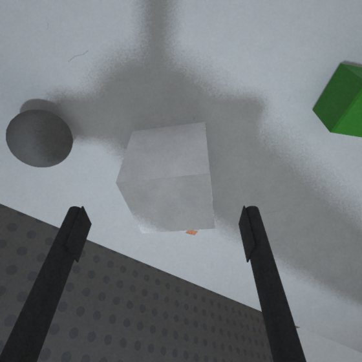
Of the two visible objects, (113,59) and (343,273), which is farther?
(343,273)

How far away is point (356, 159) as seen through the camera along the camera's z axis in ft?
0.67

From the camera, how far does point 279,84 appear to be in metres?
0.16

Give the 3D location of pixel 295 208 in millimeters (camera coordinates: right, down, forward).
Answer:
(127, 31, 254)

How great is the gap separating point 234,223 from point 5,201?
0.27 meters

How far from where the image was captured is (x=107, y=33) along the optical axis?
0.461 ft

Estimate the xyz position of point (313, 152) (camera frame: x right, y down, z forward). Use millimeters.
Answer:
(116, -25, 199)

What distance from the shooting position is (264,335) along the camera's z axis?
0.98m

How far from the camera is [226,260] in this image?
345mm

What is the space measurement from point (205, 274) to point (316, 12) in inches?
14.27

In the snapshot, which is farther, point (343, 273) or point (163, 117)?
point (343, 273)

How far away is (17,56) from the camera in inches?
5.95

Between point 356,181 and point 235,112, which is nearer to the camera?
point 235,112

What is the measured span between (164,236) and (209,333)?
2.205 feet

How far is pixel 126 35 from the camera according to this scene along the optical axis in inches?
5.54

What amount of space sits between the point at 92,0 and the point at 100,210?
199 mm

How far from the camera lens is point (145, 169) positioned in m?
0.15
